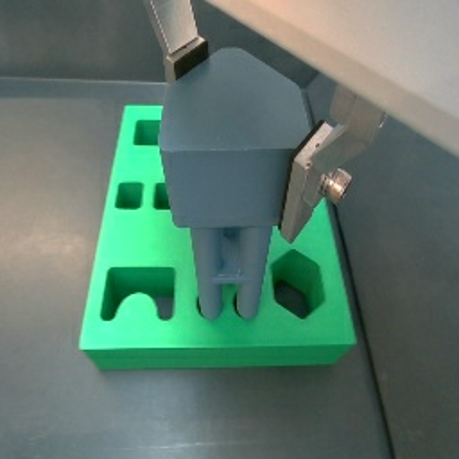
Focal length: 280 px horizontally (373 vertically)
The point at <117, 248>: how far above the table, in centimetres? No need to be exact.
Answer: 5 cm
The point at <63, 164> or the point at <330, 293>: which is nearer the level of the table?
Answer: The point at <63, 164>
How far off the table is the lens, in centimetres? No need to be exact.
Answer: 28 cm
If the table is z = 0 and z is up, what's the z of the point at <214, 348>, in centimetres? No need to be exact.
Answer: 5 cm
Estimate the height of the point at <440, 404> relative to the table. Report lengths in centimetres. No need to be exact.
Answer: 4 cm
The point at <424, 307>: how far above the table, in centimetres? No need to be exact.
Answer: 5 cm
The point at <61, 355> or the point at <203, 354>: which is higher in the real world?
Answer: The point at <203, 354>
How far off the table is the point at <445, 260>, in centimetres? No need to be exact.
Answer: 7 cm
